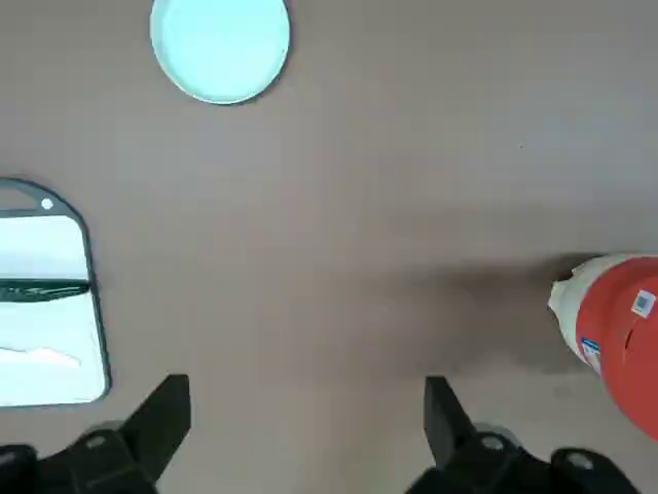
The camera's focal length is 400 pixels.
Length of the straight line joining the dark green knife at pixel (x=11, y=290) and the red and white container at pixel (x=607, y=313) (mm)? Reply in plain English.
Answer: The straight-line distance between the dark green knife at pixel (x=11, y=290) and the red and white container at pixel (x=607, y=313) is 786 millimeters.
